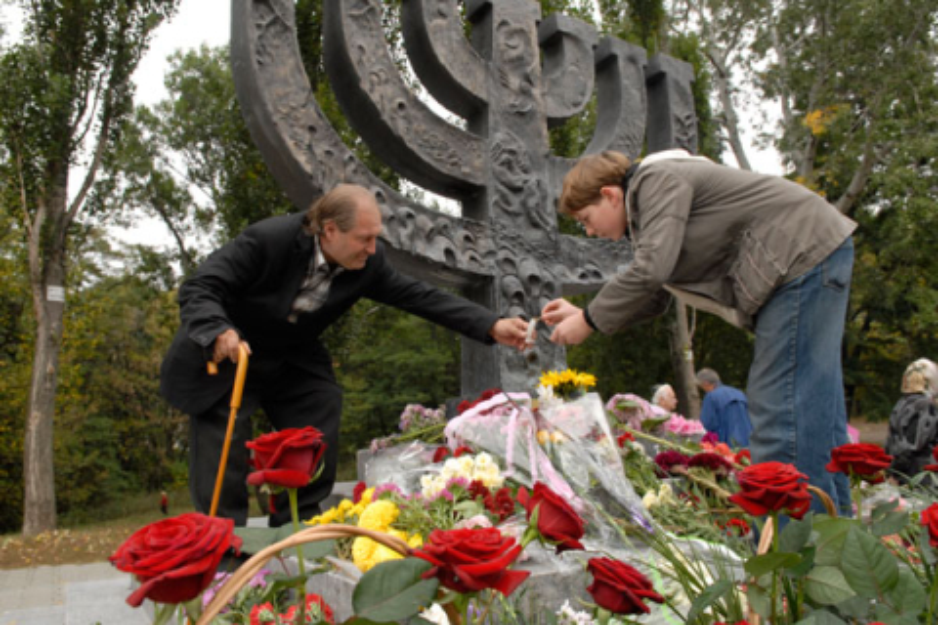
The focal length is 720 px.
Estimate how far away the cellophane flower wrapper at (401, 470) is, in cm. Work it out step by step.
Edges: (366, 483), (438, 465)
Physical size ~ 29.6 cm
Size in pixels = sqrt((438 - 366)**2 + (483 - 465)**2) = 74 px
Distance from the camera = focal length * physical size / size in pixels = 720 * 29.6 / 74 = 288.0 cm
